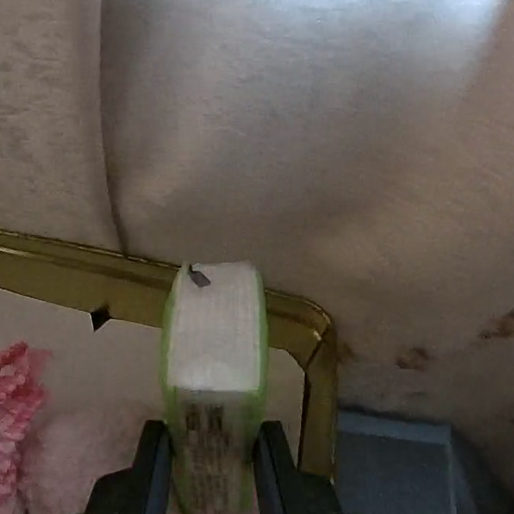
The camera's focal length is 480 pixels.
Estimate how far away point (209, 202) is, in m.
0.153
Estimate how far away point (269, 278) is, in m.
0.182
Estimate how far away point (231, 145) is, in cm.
13.2
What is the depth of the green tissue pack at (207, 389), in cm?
10.3
